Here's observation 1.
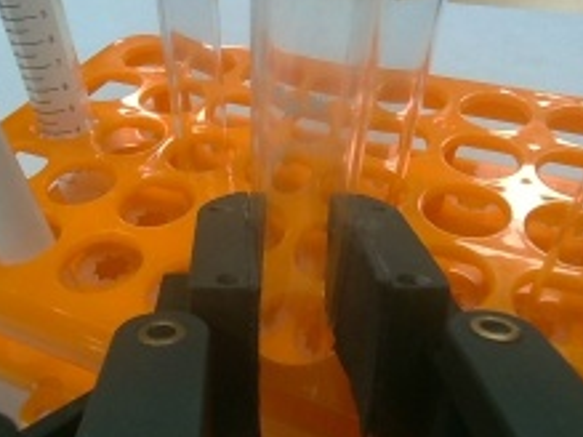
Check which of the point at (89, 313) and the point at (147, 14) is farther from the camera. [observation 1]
point at (147, 14)

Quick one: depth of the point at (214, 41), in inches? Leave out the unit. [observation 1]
5.5

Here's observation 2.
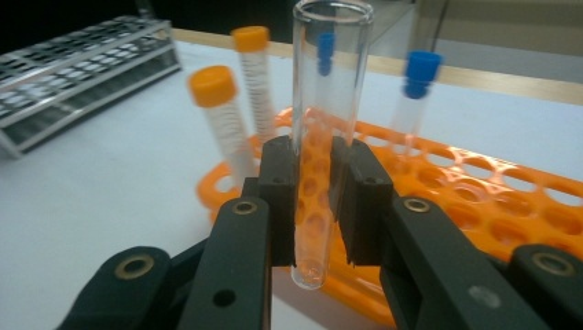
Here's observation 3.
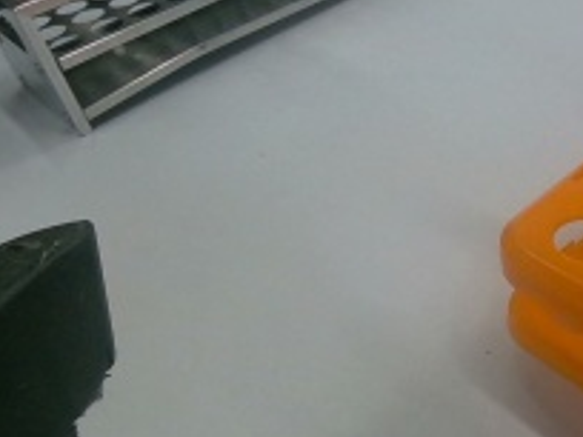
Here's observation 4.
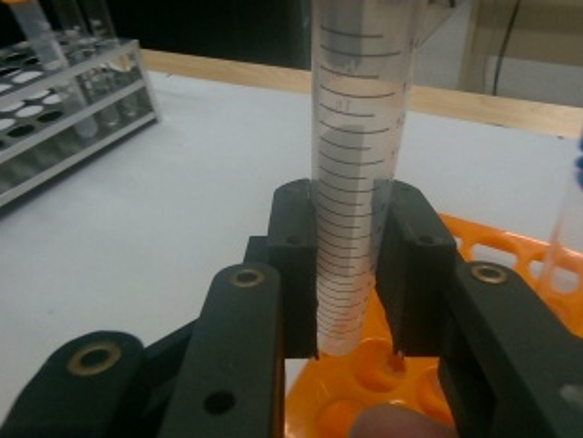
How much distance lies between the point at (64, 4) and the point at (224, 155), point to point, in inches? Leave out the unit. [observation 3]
4.3

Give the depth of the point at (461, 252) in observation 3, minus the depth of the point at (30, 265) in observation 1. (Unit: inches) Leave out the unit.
4.2

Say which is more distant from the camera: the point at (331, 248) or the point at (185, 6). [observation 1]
point at (185, 6)

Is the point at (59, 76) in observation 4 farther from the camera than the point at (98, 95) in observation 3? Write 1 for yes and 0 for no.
0

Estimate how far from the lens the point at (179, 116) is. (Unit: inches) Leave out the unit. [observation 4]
15.3

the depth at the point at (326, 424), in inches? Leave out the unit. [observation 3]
7.4

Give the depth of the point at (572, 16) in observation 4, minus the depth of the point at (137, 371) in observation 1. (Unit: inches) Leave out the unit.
43.4

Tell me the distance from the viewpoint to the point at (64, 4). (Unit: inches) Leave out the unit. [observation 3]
13.0

